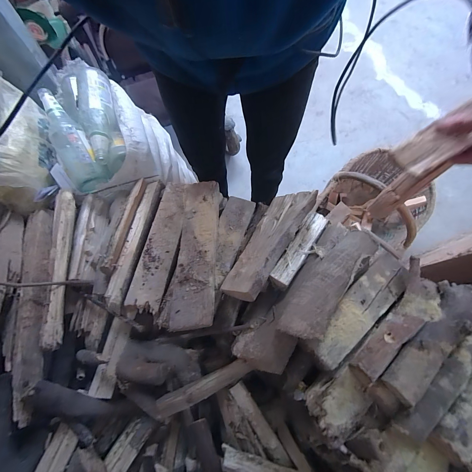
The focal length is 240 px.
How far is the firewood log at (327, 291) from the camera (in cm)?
40.5
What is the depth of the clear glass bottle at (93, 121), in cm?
55.8
